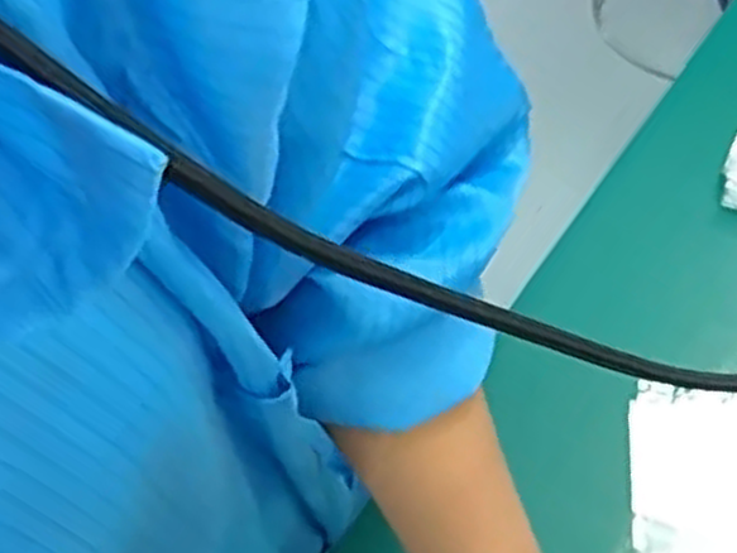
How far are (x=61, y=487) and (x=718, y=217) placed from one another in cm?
47.4

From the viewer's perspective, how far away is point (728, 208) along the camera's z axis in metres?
0.585

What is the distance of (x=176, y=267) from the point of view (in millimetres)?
224

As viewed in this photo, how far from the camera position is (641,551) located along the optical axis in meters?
0.463

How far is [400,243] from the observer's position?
335 millimetres

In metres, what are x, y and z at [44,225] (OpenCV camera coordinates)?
(-0.051, -0.008, 0.166)

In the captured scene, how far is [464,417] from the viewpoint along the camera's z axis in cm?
36.5

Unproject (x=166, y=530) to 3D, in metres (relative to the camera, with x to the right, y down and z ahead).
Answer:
(-0.054, 0.069, 0.265)

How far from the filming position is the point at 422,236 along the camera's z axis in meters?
0.336

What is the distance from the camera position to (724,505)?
47.1 cm

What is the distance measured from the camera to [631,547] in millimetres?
465

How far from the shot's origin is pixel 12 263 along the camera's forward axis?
165mm

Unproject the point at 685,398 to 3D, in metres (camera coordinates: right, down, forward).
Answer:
(0.170, 0.065, 0.505)
